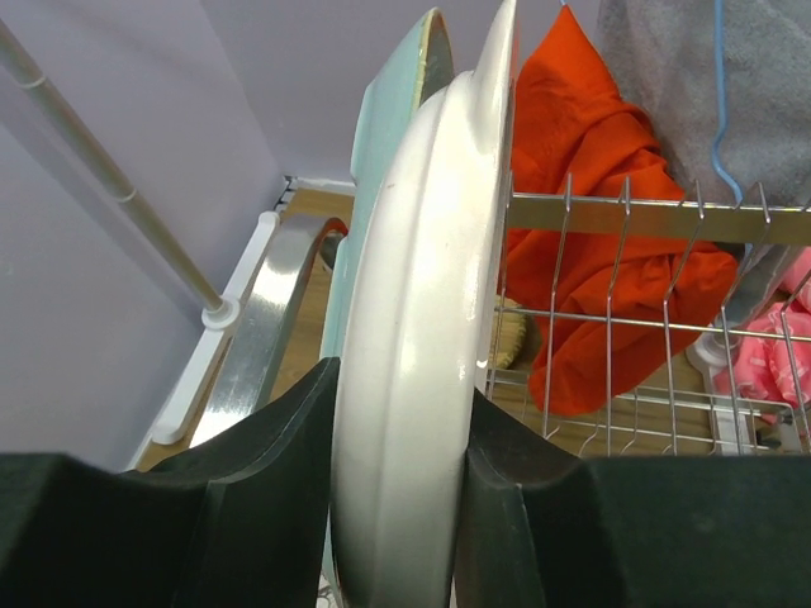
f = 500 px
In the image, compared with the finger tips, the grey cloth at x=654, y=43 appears higher.
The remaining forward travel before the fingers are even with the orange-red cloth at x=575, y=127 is 10.3 in.
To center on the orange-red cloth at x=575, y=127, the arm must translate right.
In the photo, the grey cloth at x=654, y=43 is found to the right of the gripper.
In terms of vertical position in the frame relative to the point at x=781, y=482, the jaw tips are further up.
